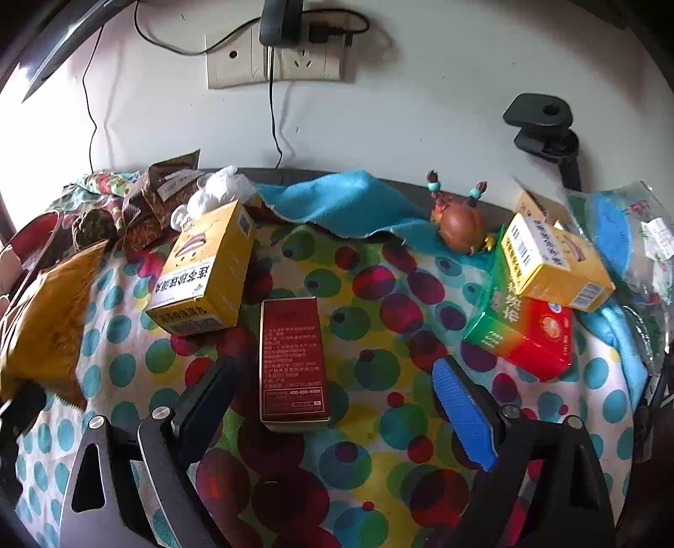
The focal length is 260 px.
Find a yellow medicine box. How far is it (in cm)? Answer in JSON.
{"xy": [206, 273], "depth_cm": 12.1}
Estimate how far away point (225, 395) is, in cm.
9.2
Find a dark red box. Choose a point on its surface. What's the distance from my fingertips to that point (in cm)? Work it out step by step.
Where the fingertips would meet: pixel (338, 358), depth ≈ 12.9 cm
Dark red box: pixel (293, 358), depth ≈ 10.5 cm
Ahead = object depth - fingertip depth = 10.5 - 12.9 = -2.4 cm
Right of the fingertips ≈ -1.9 cm
Down from the fingertips ≈ -0.6 cm
Total distance = √(ahead² + right² + down²) = √((-2.4)² + (-1.9)² + (-0.6)²) = 3.1 cm
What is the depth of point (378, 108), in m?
0.240
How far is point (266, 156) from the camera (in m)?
0.305
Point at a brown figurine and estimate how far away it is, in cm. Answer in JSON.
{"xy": [461, 224], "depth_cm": 18.5}
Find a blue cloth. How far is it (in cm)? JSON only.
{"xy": [350, 197], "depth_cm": 19.0}
